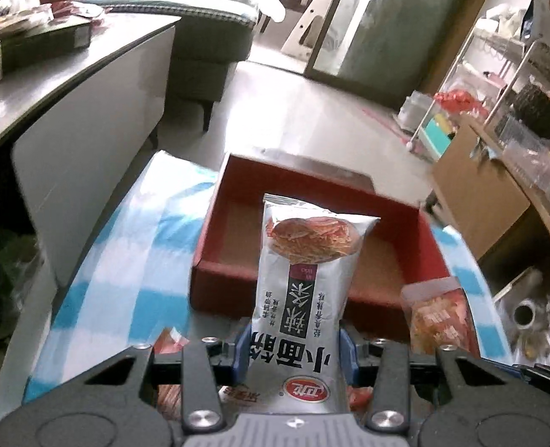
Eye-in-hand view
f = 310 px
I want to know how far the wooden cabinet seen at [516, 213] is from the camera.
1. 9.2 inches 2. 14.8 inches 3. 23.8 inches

3.

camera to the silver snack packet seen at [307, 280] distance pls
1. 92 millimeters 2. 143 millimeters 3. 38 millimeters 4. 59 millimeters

2.

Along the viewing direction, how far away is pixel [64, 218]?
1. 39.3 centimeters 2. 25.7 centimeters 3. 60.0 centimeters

1.

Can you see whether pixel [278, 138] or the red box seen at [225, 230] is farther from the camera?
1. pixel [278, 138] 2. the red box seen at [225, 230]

1.

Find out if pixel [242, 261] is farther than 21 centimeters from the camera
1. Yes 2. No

1.

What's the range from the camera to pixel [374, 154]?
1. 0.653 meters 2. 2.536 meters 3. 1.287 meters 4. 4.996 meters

3.

